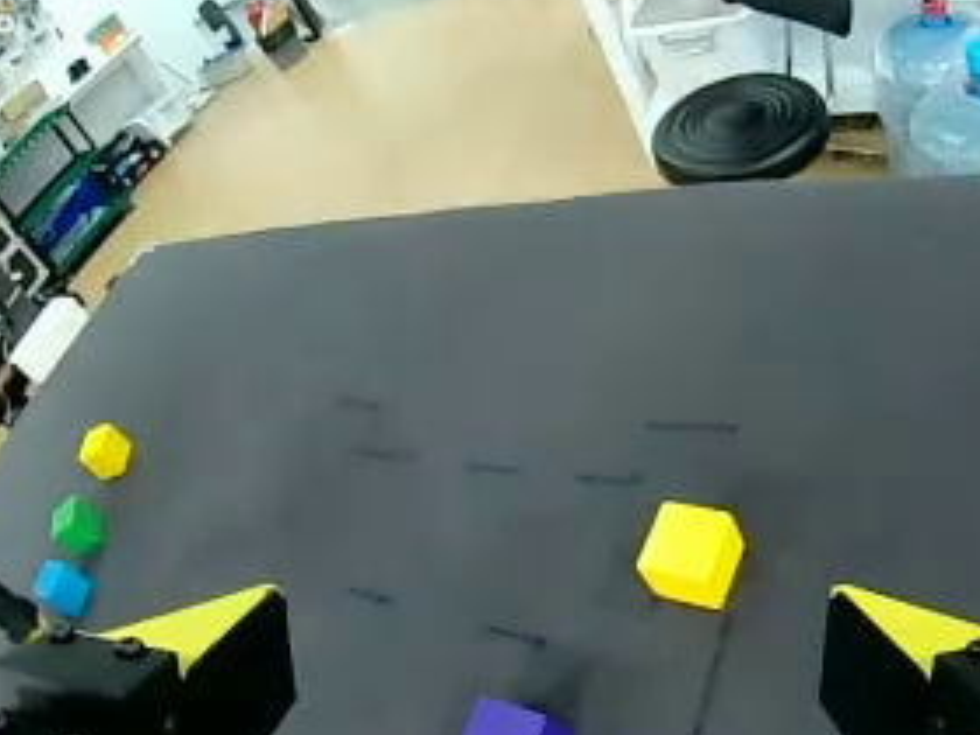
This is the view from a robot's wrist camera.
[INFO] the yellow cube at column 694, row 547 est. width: 3.6 cm
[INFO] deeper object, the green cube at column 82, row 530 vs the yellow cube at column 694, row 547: The green cube
